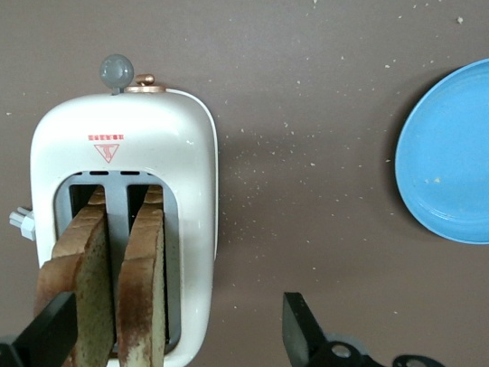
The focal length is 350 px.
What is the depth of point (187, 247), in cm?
24.7
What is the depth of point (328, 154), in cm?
38.9
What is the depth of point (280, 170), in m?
0.396
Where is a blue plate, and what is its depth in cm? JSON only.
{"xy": [441, 165], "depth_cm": 37.9}
